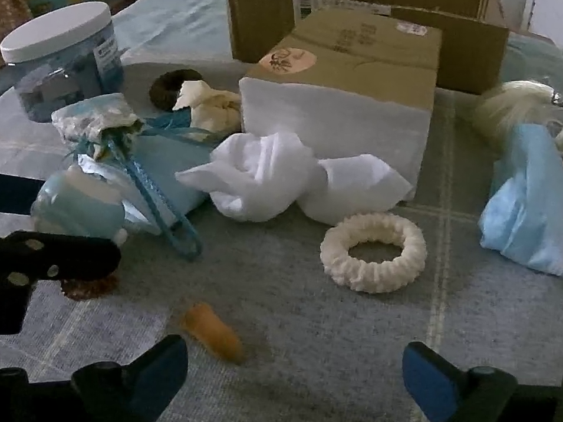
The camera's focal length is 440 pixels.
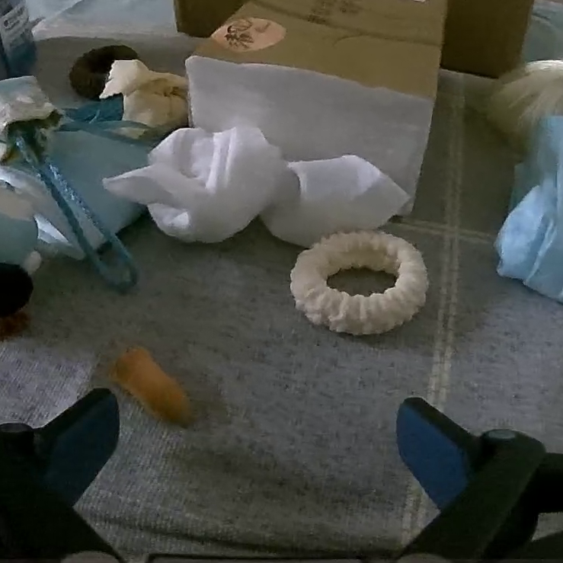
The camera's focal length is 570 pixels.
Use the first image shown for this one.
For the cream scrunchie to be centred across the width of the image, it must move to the left.
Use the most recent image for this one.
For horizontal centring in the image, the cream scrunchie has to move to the left.
